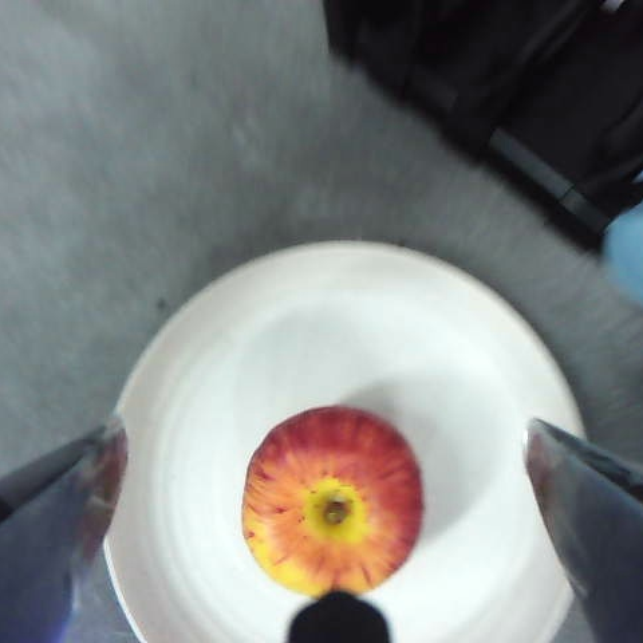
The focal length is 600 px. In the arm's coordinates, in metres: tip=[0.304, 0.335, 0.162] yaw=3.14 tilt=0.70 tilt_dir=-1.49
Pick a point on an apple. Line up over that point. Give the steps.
Apple: pixel (332, 500)
Spot straight below the gripper: (342, 465)
Error right in the image ~ -0.004 m
Error up in the image ~ -0.011 m
Image right, in the arm's axes = (cos(yaw), sin(yaw)) = (cos(3.14), sin(3.14)) = (-1.000, 0.002)
Image up, in the arm's axes = (-sin(yaw), cos(yaw)) = (-0.002, -1.000)
Move = error right * image right + error up * image up = -0.004 * (-1.000, 0.002) + (-0.011) * (-0.002, -1.000) = (0.004, 0.011) m
Target = tip + move = (0.304, 0.335) + (0.004, 0.011) = (0.308, 0.346) m
Distance to move = sqrt(0.004**2 + 0.011**2) = 0.012 m
Already lined up (within 0.02 m)? 0.012 < 0.02, so yes
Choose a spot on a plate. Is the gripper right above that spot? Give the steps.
Plate: pixel (346, 348)
Spot straight below the gripper: (342, 465)
Error right in the image ~ -0.001 m
Error up in the image ~ 0.058 m
Image right, in the arm's axes = (cos(yaw), sin(yaw)) = (cos(3.14), sin(3.14)) = (-1.000, 0.002)
Image up, in the arm's axes = (-sin(yaw), cos(yaw)) = (-0.002, -1.000)
Move = error right * image right + error up * image up = -0.001 * (-1.000, 0.002) + 0.058 * (-0.002, -1.000) = (0.001, -0.058) m
Target = tip + move = (0.304, 0.335) + (0.001, -0.058) = (0.305, 0.277) m
Distance to move = sqrt(0.001**2 + (-0.058)**2) = 0.058 m
Lined up (within 0.02 m)? 0.058 >= 0.02, so no
